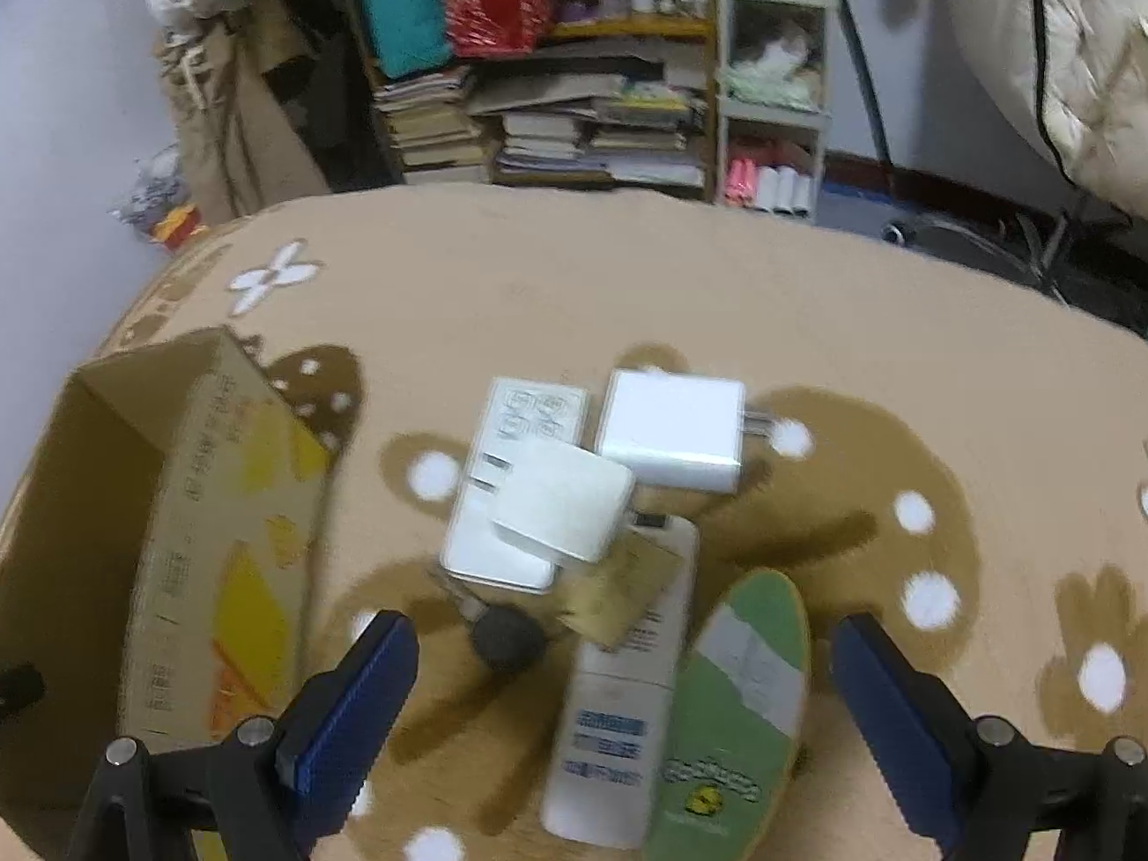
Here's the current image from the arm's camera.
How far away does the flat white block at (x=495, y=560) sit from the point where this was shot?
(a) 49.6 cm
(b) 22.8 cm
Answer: (b) 22.8 cm
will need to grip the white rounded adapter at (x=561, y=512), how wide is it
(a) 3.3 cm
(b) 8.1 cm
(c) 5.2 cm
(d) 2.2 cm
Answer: (c) 5.2 cm
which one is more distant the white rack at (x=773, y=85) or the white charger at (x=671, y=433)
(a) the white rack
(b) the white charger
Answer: (a) the white rack
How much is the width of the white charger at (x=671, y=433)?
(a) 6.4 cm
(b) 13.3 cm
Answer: (a) 6.4 cm
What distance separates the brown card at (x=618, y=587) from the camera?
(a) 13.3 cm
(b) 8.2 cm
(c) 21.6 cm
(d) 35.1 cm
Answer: (c) 21.6 cm
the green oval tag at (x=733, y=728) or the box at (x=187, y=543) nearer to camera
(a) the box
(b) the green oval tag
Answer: (a) the box
